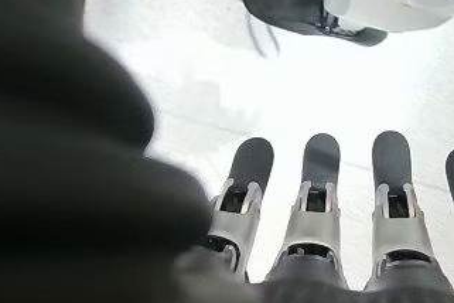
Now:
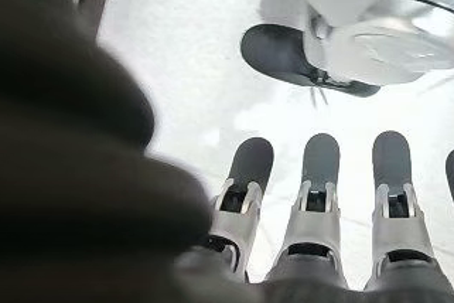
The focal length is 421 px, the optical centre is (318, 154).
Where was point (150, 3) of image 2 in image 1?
out of view
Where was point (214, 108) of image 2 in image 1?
[217, 61]
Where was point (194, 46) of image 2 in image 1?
out of view
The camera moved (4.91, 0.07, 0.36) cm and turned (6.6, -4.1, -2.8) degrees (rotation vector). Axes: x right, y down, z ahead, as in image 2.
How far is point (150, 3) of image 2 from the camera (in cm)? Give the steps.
In image 1: out of view, so can't triangulate
Depth by eye: about 50.6 cm
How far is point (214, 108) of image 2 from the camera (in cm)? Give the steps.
In image 1: (217, 61)
Lens distortion: small
With the camera's turn undone = (217, 61) rotated by (-6.6, 4.1, 2.8) degrees = (253, 108)
Disparity in x = 253 - 214 = 39 px
Pixels from centre = 253 - 318 = -65 px
Depth = (focal length * move right - pixels from centre * move ahead) / disparity = (421 * 4.91 - (-65) * 0.36) / 39 = (2067.11 - (-23.4)) / 39 = 2090.51 / 39 = 53.6 cm
